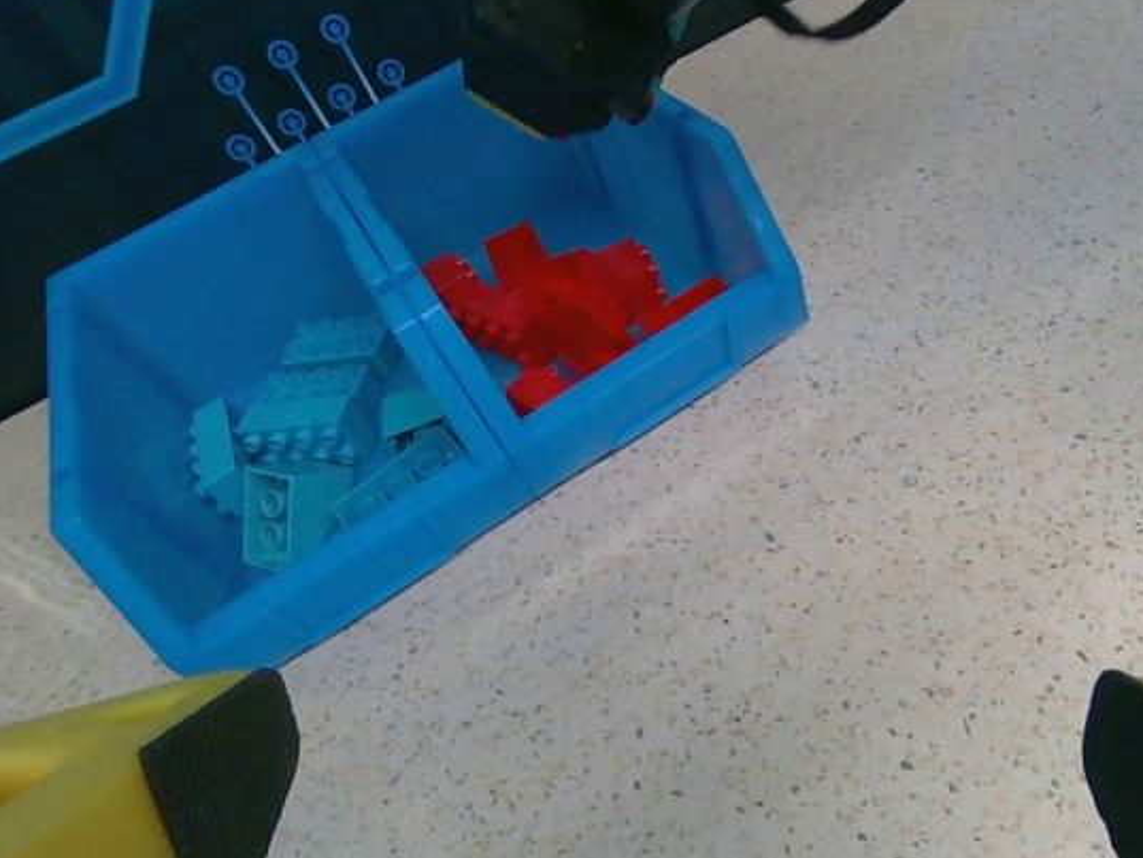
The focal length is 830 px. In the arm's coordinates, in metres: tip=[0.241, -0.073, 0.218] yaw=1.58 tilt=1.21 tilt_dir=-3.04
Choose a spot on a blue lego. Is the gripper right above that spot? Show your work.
Blue lego: at (286, 522)
Going straight down, the gripper lands: below the image
Error right in the image ≈ -0.247 m
Error up in the image ≈ 0.188 m
Image right, in the arm's axes = (cos(yaw), sin(yaw)) = (cos(1.58), sin(1.58)) = (-0.009, 1.000)
Image up, in the arm's axes = (-sin(yaw), cos(yaw)) = (-1.000, -0.009)
Move = error right × image right + error up × image up = -0.247 × (-0.009, 1.000) + 0.188 × (-1.000, -0.009) = (-0.186, -0.249) m
Target = tip + move = (0.241, -0.073) + (-0.186, -0.249) = (0.055, -0.322) m
Length of the move = √((-0.186)² + (-0.249)²) = 0.311 m
Lined up (within 0.02 m)? 0.311 ≥ 0.02, so no
